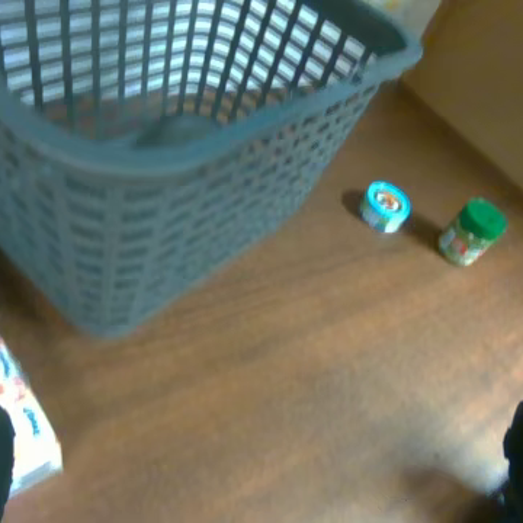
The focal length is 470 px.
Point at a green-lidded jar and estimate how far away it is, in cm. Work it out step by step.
Location: (474, 230)
Endpoints: (446, 257), (495, 208)
Apparent span = sqrt((495 - 446)^2 + (257 - 208)^2) = 69 px
Actual span: about 10.2 cm
Depth = focal length * actual span / apparent span = 470 * 10.2 / 69 = 69.5 cm
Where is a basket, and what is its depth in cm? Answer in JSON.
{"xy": [148, 118], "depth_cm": 64.9}
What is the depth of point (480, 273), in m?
0.741
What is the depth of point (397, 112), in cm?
100.2
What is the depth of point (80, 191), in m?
0.274
